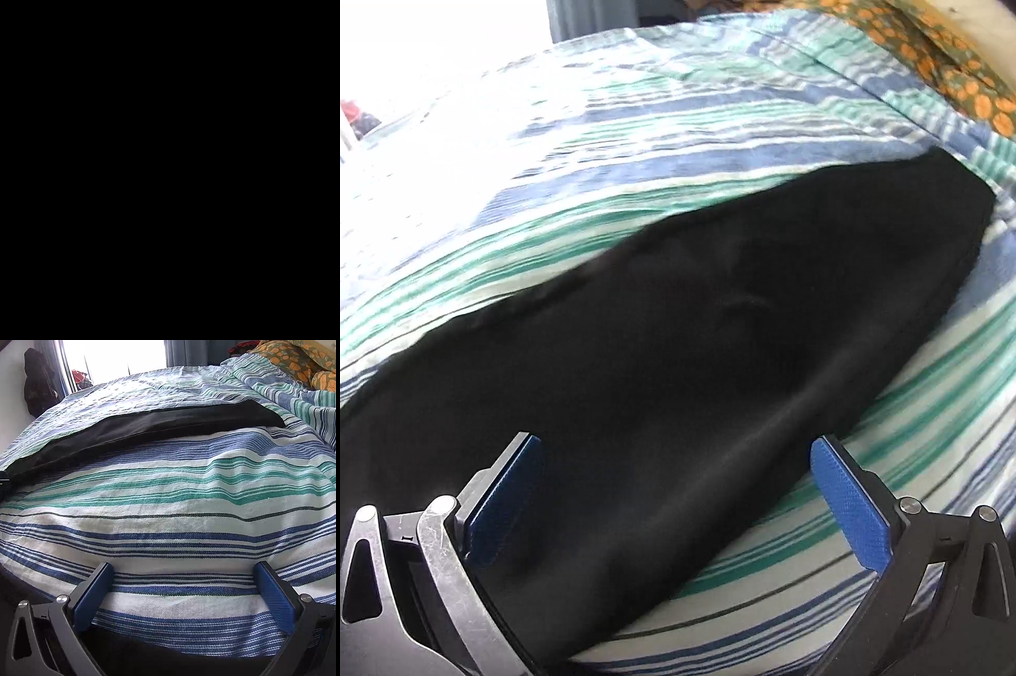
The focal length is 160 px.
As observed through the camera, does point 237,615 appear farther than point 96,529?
No

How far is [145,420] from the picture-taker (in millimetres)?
250

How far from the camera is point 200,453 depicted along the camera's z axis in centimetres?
16.7

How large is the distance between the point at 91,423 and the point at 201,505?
0.39 metres

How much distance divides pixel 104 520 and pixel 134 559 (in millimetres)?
45

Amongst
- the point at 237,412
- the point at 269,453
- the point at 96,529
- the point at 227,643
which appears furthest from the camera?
the point at 237,412

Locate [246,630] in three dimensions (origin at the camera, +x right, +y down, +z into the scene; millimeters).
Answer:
(37, 61, 57)

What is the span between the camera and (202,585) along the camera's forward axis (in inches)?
2.96

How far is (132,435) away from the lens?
0.20 metres

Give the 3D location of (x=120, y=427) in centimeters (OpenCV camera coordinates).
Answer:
(-8.5, -14.1, 25.5)

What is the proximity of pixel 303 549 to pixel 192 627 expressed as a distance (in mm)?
77

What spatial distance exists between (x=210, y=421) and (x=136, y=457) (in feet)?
0.39

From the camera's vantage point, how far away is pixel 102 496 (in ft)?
0.47

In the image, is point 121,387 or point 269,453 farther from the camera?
point 121,387

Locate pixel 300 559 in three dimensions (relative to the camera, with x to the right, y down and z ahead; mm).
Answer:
(75, 29, 68)

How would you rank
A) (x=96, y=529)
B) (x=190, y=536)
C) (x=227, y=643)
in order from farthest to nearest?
(x=96, y=529), (x=190, y=536), (x=227, y=643)

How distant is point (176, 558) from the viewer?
0.281 ft

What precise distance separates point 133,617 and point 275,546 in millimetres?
90

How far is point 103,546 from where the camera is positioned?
10.4 cm

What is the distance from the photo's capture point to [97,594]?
2.92 inches

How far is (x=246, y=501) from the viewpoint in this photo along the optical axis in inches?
3.96

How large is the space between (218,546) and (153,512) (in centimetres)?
4.9

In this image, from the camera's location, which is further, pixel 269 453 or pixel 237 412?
pixel 237 412
